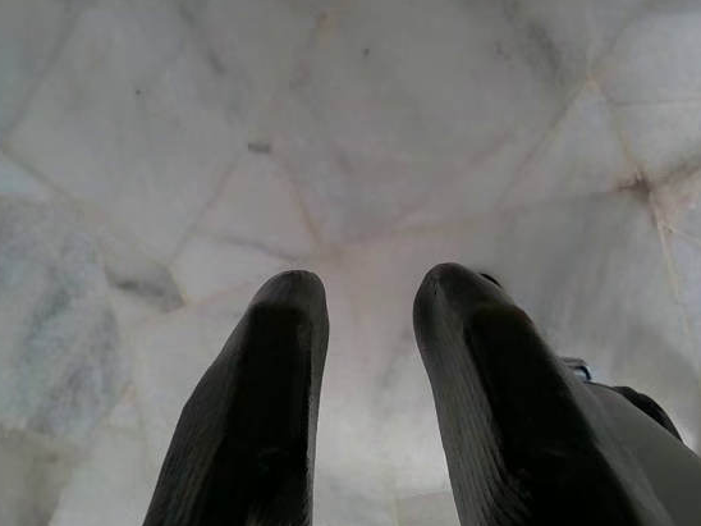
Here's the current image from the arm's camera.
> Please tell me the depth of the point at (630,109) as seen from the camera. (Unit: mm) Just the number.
628
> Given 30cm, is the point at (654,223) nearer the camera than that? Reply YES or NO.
NO.
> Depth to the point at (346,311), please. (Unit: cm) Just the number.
67.8
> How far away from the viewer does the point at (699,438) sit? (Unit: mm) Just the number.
624
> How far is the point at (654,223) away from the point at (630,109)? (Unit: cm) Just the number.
13.9
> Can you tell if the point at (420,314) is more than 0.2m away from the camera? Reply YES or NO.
NO.
